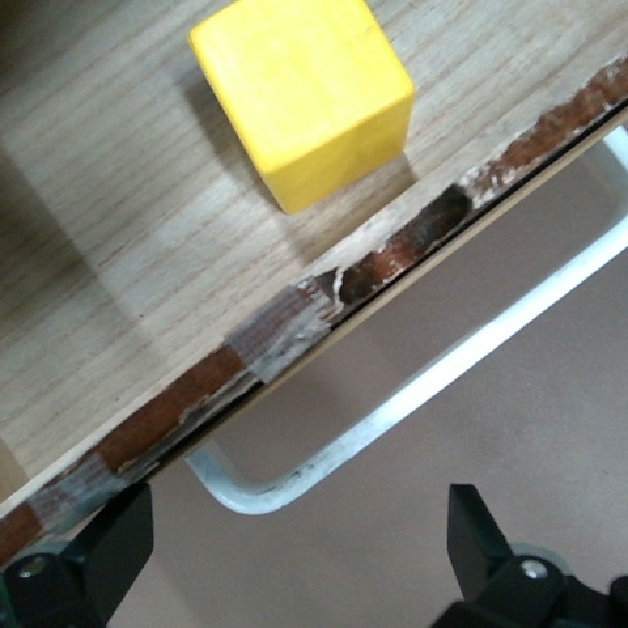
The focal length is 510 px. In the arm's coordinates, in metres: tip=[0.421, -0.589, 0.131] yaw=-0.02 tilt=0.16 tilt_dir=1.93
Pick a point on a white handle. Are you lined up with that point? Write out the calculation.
White handle: pixel (255, 500)
Going straight down, the gripper lands at: (311, 481)
Gap right in the picture ≈ -0.022 m
Gap up in the picture ≈ -0.007 m
Picture right, in the arm's axes = (cos(yaw), sin(yaw)) = (cos(-0.02), sin(-0.02)) = (1.000, -0.020)
Picture up, in the arm's axes = (-sin(yaw), cos(yaw)) = (0.020, 1.000)
Move = gap right · picture right + gap up · picture up = -0.022 · (1.000, -0.020) + (-0.007) · (0.020, 1.000) = (-0.022, -0.007) m
Target = tip + move = (0.421, -0.589) + (-0.022, -0.007) = (0.399, -0.596) m
Length of the move = √((-0.022)² + (-0.007)²) = 0.023 m
Lined up (within 0.02 m)? 0.023 ≥ 0.02, so no
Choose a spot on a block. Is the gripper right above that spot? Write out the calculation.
Block: pixel (310, 84)
Going straight down, the gripper lands at: (311, 481)
Gap right in the picture ≈ 0.008 m
Gap up in the picture ≈ 0.128 m
Picture right, in the arm's axes = (cos(yaw), sin(yaw)) = (cos(-0.02), sin(-0.02)) = (1.000, -0.020)
Picture up, in the arm's axes = (-sin(yaw), cos(yaw)) = (0.020, 1.000)
Move = gap right · picture right + gap up · picture up = 0.008 · (1.000, -0.020) + 0.128 · (0.020, 1.000) = (0.011, 0.128) m
Target = tip + move = (0.421, -0.589) + (0.011, 0.128) = (0.432, -0.461) m
Length of the move = √(0.011² + 0.128²) = 0.128 m
Lined up (within 0.02 m)? 0.128 ≥ 0.02, so no
